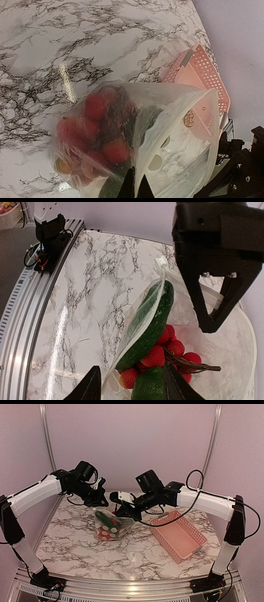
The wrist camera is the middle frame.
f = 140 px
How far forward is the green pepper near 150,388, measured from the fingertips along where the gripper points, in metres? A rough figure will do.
Approx. 0.03 metres.
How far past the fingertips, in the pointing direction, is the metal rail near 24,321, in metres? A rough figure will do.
About 0.19 metres along the axis.
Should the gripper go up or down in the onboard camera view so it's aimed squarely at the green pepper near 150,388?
It has to go down to point at the green pepper near 150,388.
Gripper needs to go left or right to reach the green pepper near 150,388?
Should be right.
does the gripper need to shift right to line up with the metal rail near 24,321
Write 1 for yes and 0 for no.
0
